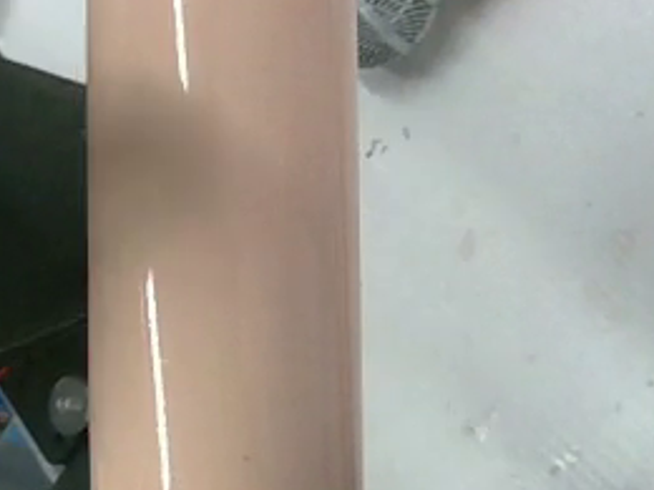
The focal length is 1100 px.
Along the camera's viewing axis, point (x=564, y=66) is 17 in out.
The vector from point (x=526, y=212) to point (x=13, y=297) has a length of 11 in.
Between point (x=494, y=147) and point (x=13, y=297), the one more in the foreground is point (x=13, y=297).
